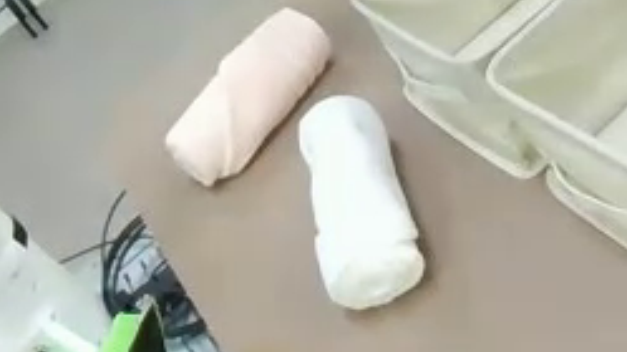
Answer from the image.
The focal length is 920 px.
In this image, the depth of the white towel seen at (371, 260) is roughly 71.7cm.
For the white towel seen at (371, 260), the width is 7.5cm.
